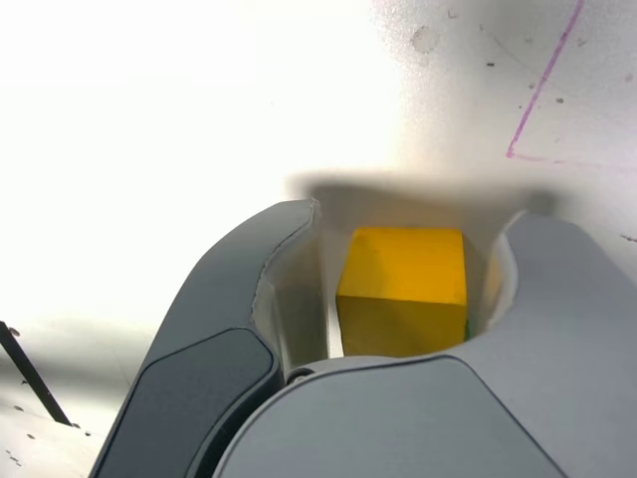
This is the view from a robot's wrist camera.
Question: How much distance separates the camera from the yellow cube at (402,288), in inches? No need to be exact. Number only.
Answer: 5

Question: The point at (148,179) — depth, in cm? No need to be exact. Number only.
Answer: 17

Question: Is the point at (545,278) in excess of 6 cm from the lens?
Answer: Yes

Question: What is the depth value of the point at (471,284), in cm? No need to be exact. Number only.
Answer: 16

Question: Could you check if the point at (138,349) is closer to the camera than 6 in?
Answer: No

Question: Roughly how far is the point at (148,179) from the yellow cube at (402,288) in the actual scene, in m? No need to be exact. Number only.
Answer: 0.12

